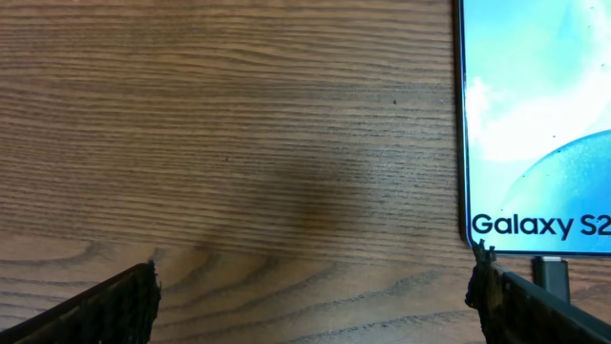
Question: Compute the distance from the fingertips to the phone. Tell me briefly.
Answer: The phone sits 6.0 inches from the gripper's fingertips.

